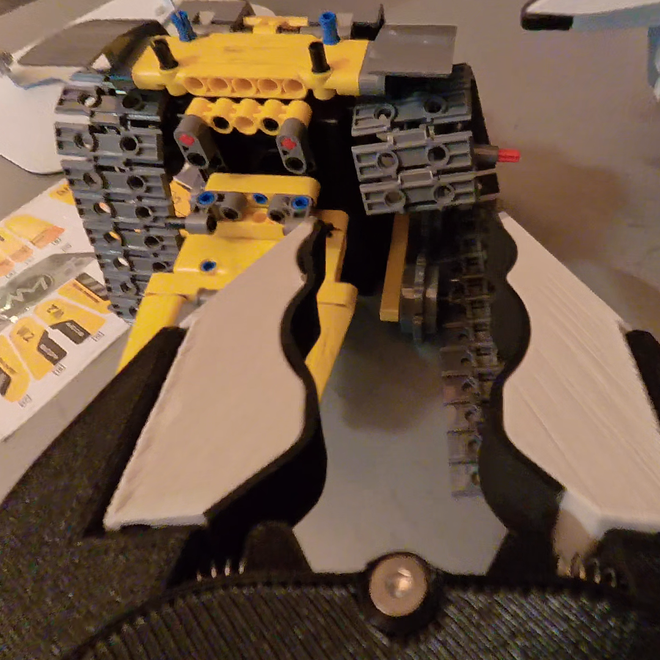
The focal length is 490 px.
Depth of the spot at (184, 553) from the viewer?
Around 65 millimeters.
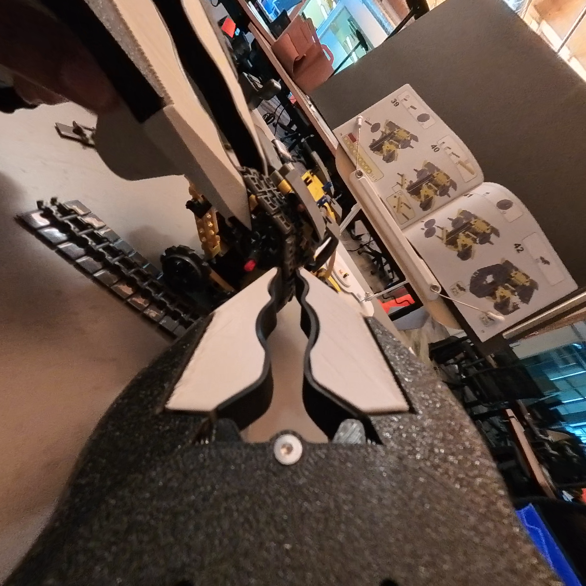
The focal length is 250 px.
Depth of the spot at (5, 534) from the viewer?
Around 91 millimeters.
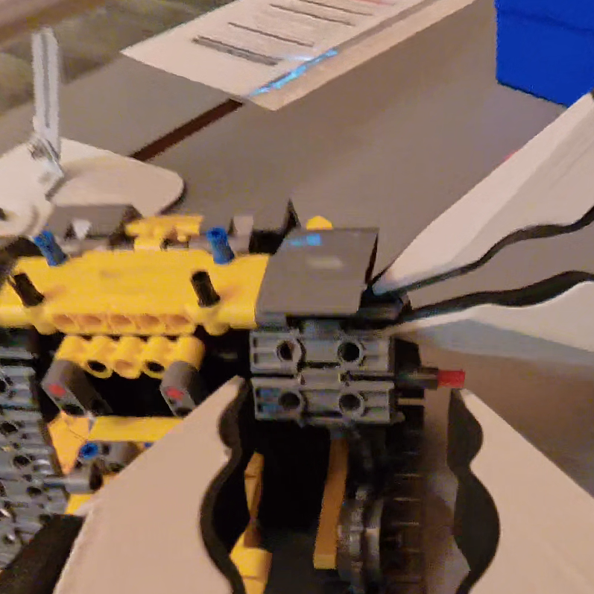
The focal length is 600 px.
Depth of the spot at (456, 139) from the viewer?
Around 465 millimeters.
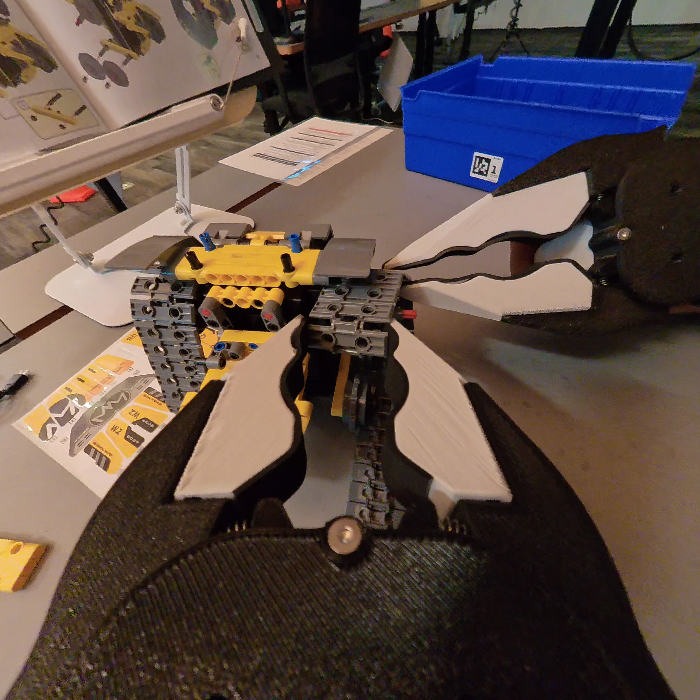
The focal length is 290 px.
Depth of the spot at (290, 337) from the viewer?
Around 115 millimeters.
